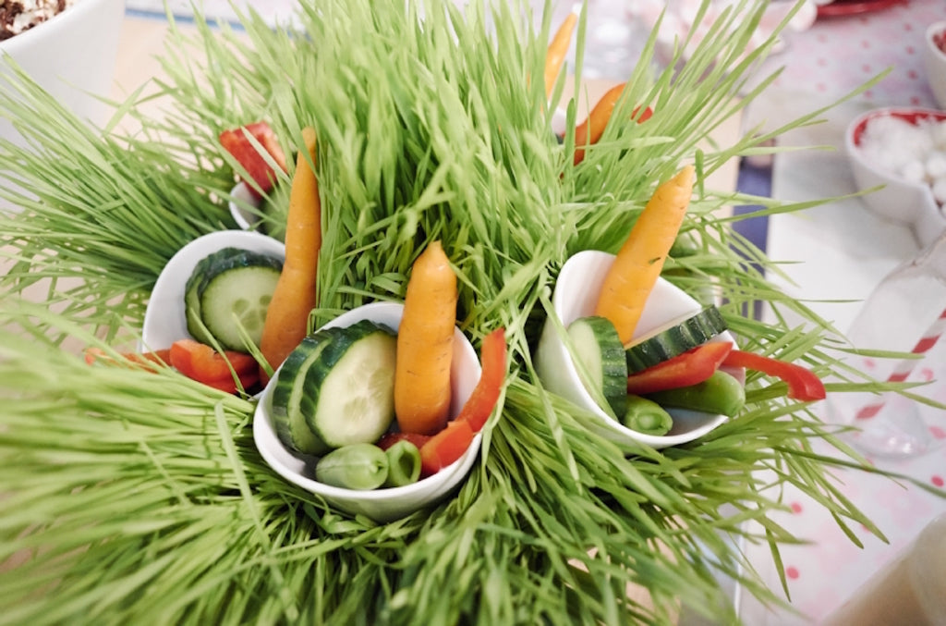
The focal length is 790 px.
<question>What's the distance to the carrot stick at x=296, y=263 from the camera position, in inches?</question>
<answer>about 11.7 inches</answer>
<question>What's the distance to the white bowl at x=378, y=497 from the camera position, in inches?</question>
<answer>about 9.9 inches</answer>
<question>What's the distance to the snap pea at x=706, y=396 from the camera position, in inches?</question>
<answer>about 10.9 inches</answer>
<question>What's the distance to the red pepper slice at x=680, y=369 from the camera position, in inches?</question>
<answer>about 11.0 inches</answer>
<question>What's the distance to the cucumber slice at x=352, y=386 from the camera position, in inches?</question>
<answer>about 10.8 inches</answer>
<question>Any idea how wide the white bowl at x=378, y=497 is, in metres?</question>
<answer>about 0.073 metres</answer>
